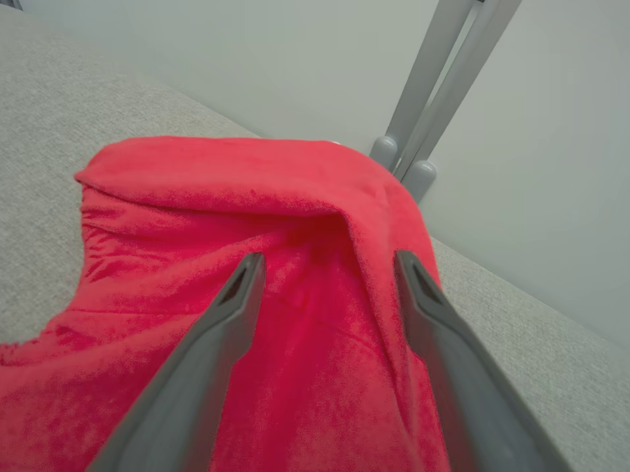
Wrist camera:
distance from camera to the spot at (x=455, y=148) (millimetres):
447
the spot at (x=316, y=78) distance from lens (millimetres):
493
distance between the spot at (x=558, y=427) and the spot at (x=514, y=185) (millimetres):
347
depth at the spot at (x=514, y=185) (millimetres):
436
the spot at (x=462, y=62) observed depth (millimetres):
378
